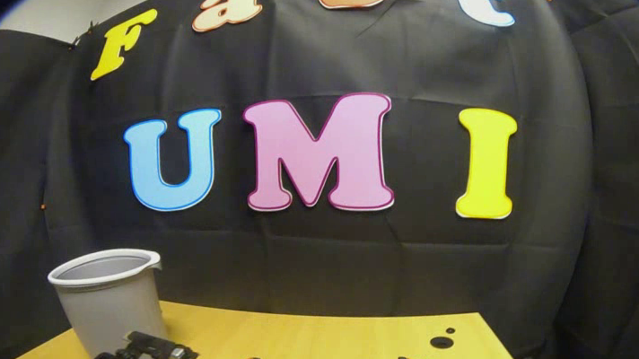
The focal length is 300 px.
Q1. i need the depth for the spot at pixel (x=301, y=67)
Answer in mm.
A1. It's roughly 722 mm from the lens.

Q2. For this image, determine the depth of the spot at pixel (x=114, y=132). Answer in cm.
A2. That's 76.1 cm.

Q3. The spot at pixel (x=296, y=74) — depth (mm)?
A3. Close to 722 mm.

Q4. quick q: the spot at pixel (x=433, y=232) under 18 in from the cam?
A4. nope

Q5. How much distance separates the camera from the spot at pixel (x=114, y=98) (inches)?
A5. 30.4 in from the camera.

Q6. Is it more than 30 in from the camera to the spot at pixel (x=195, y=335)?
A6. nope

